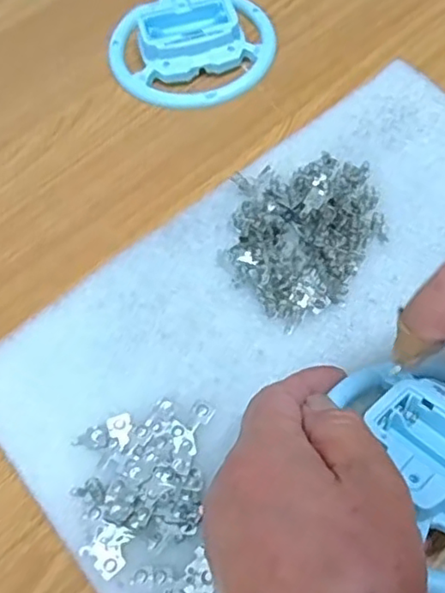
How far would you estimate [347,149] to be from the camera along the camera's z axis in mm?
361

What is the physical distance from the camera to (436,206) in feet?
1.105

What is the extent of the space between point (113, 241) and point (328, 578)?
229 mm

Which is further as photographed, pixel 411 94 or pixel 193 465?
pixel 411 94

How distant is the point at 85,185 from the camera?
1.253 ft

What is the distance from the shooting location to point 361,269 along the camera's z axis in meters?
0.321

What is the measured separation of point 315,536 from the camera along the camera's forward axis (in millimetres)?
183

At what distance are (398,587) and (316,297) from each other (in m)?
0.162

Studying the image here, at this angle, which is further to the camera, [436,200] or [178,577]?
[436,200]

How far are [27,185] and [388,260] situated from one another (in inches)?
8.35

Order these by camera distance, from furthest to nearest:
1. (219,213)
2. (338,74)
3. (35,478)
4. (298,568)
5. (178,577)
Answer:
(338,74) → (219,213) → (35,478) → (178,577) → (298,568)

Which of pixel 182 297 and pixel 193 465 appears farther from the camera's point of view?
pixel 182 297

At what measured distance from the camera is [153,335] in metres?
0.316

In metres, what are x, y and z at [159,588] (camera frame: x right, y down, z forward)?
(-0.025, 0.118, 0.255)

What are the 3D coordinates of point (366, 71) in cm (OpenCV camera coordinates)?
(9.2, -14.3, 40.7)

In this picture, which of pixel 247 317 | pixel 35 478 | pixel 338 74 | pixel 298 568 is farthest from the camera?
pixel 338 74

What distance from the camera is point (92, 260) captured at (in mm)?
349

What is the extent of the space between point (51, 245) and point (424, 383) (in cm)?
21.3

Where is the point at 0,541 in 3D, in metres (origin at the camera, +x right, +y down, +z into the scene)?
(-0.096, 0.107, 0.284)

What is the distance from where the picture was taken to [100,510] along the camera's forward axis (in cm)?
27.2

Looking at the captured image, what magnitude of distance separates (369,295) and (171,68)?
0.647 feet

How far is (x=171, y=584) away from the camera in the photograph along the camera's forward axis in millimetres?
255
